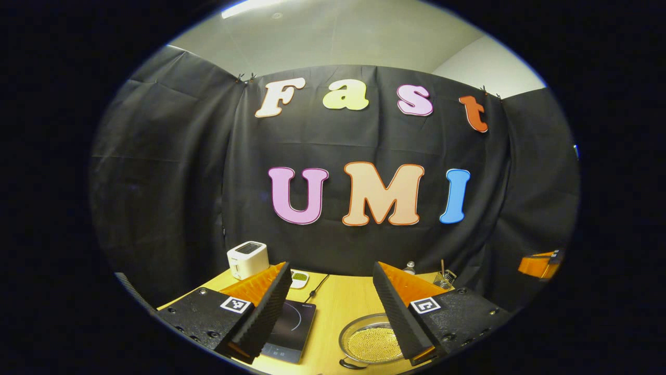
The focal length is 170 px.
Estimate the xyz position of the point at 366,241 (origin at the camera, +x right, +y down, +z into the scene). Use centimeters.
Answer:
(14.5, 25.3, 67.9)

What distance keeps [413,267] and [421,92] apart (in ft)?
3.15

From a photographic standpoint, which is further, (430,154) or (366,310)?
(430,154)

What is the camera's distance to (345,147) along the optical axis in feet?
2.18

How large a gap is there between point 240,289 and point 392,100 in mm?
826

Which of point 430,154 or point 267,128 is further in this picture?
point 267,128

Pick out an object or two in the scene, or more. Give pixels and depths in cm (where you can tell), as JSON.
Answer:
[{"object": "pot", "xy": [371, 345]}, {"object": "toaster", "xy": [248, 259], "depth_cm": 56.5}, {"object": "induction cooktop", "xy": [292, 329]}]

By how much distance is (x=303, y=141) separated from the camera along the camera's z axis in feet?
2.31

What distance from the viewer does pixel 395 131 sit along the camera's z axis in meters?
0.62

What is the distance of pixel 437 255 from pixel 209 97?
1569 mm

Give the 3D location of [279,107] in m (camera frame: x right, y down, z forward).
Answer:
(-0.281, -0.487, 0.736)

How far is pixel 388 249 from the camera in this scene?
26.31 inches

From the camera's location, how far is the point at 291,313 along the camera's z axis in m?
0.40

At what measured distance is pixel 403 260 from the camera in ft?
2.19

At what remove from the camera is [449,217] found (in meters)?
0.60

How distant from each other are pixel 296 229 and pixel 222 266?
668 millimetres

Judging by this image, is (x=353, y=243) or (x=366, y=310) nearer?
(x=366, y=310)

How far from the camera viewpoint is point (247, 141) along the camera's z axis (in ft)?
2.54
